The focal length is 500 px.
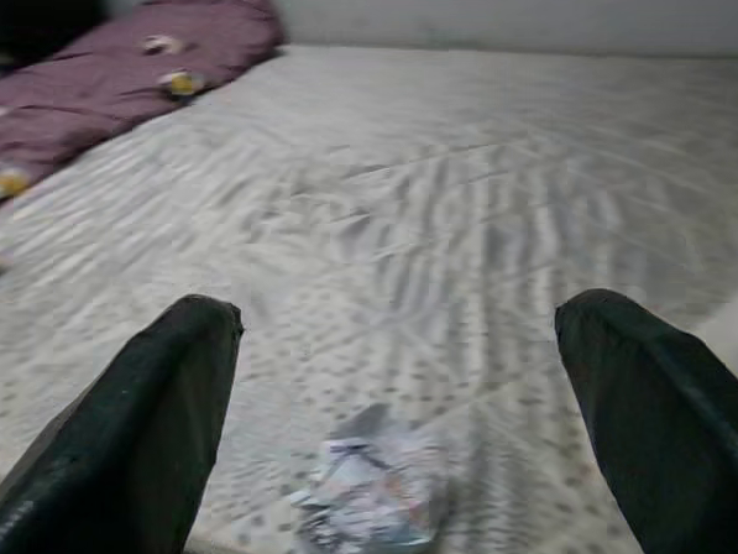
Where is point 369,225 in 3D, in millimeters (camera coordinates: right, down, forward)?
(0, -55, 544)

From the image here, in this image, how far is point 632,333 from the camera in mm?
77

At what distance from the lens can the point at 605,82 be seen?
3.217ft

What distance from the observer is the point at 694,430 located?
0.063 metres

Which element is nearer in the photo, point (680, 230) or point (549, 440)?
point (549, 440)

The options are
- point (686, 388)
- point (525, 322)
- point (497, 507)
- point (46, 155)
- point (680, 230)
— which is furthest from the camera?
point (46, 155)

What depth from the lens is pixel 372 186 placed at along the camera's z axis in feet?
2.045

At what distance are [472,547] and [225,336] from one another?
0.757 ft

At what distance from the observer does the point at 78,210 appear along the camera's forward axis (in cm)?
59.1

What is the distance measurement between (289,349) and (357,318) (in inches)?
2.47

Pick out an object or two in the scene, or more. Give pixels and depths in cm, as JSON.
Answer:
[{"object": "crumpled paper ball", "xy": [372, 501], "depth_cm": 26.2}]

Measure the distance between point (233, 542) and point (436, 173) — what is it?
49.6 centimetres

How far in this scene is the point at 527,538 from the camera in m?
0.267

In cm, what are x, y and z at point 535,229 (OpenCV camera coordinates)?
(17.7, -5.1, 53.3)

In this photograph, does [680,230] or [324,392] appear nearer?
[324,392]

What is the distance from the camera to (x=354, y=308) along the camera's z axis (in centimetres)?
42.8

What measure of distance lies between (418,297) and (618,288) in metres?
0.180

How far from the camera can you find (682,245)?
506 mm
